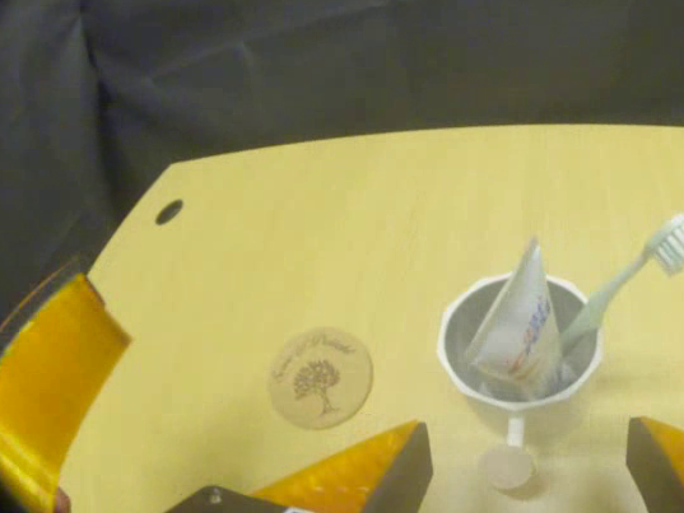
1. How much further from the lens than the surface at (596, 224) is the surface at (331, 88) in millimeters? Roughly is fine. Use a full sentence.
The camera's distance to the surface at (331, 88) is greater than its distance to the surface at (596, 224) by 326 millimetres.
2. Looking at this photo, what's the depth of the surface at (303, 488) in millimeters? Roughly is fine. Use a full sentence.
From where the picture was taken, the surface at (303, 488) is about 106 millimetres away.
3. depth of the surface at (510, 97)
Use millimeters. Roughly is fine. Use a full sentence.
Seen from the camera, the surface at (510, 97) lies at a depth of 501 millimetres.
